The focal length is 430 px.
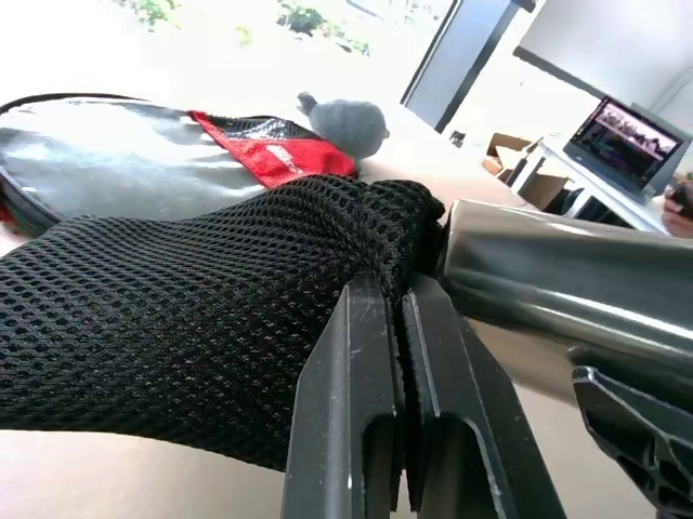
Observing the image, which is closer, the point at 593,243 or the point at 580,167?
the point at 593,243

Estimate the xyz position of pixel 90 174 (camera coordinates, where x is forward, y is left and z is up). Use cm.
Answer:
(23.0, 14.0, 4.8)

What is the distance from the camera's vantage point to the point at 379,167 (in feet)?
1.506

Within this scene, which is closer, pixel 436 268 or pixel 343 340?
pixel 343 340

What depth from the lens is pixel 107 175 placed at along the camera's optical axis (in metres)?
0.235

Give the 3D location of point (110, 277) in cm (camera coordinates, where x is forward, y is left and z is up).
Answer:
(10.8, 6.1, -0.4)

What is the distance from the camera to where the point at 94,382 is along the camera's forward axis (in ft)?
0.278

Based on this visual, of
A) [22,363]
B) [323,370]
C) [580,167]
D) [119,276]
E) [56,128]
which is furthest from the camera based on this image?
[580,167]

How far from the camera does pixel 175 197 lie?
24.9cm

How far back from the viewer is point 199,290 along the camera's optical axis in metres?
0.099

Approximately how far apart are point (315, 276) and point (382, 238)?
17 mm

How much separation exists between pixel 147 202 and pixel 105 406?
0.177 metres

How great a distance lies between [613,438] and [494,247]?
46mm

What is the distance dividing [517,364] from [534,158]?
1.115m

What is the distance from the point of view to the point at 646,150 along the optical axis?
3.328 ft

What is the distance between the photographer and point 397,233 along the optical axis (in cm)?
9.5

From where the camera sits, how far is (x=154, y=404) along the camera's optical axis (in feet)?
0.270

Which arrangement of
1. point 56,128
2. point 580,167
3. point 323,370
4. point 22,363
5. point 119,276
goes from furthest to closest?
point 580,167 → point 56,128 → point 119,276 → point 22,363 → point 323,370

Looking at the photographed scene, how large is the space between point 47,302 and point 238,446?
0.192 feet

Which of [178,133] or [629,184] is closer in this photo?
[178,133]

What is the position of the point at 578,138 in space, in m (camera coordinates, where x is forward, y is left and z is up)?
(1.068, -0.587, 0.312)

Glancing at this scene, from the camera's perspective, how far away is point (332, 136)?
0.398 m

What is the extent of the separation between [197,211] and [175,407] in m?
0.185
